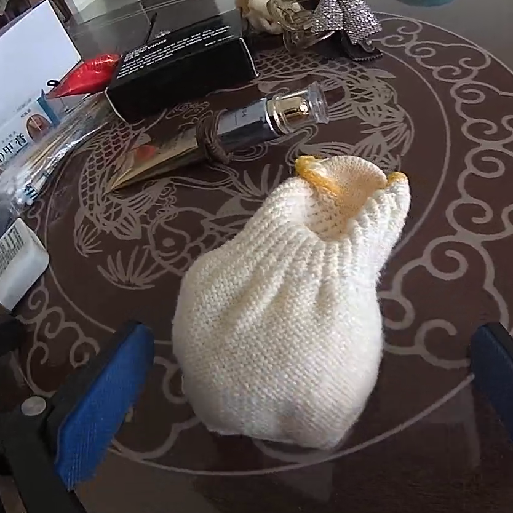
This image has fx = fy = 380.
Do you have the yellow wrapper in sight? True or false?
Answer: False.
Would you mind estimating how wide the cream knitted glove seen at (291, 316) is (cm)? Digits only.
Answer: 5.5
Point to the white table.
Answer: Not visible.
